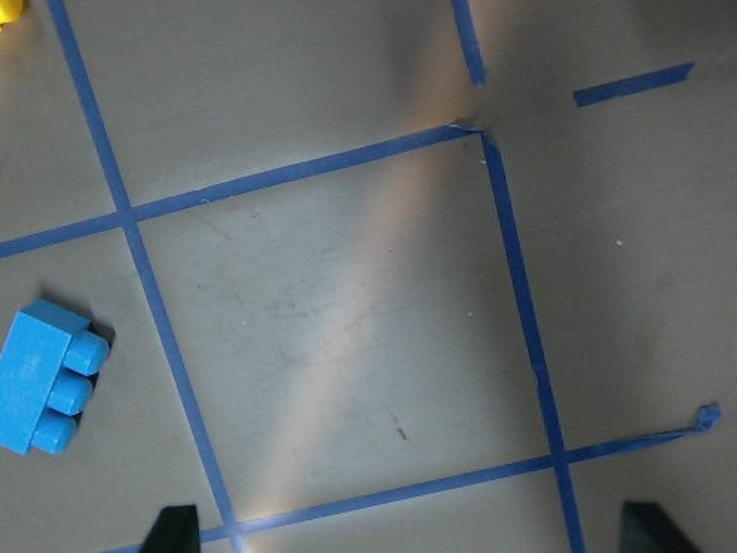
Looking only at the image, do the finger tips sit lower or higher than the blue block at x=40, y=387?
lower
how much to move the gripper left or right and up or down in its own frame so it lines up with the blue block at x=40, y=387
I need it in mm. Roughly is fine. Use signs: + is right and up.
(-217, -50)
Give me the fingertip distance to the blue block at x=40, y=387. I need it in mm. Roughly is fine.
354
